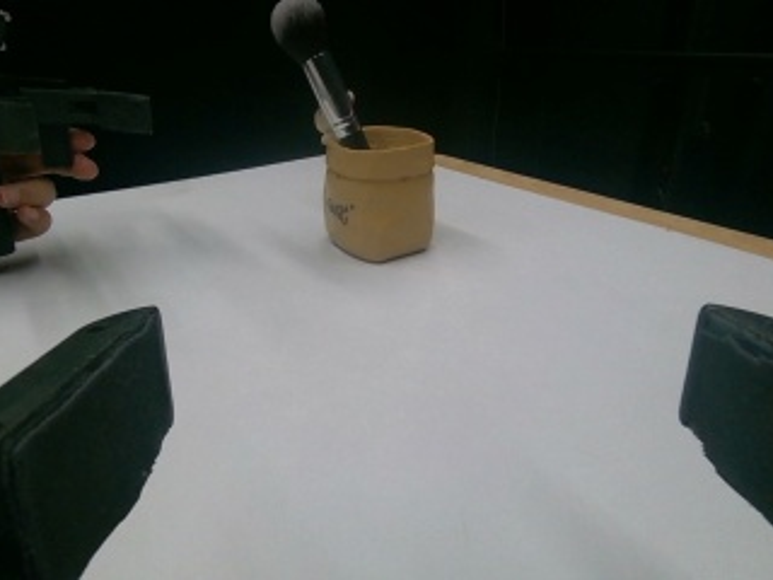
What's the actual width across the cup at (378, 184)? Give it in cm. Around 7.5cm, I'd say.
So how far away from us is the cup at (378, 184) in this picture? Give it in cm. About 33.6cm from the camera.
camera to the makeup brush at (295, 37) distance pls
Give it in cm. Somewhere near 32.1cm.
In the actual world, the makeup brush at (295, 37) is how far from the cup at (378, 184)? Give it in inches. Just about 4.0in.
